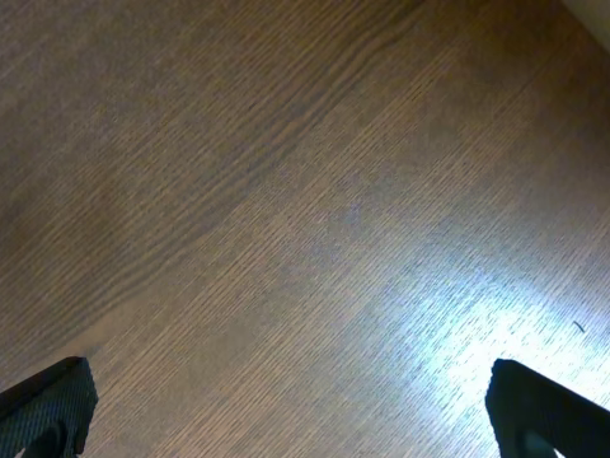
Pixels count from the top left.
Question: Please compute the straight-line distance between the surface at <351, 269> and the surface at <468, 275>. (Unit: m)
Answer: 0.078

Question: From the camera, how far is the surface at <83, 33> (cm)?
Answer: 23.8

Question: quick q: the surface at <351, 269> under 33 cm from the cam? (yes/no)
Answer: Yes

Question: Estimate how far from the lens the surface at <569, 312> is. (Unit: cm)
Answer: 28.1

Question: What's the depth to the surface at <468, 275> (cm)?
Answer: 27.0

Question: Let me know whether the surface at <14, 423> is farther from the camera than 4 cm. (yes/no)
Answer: Yes

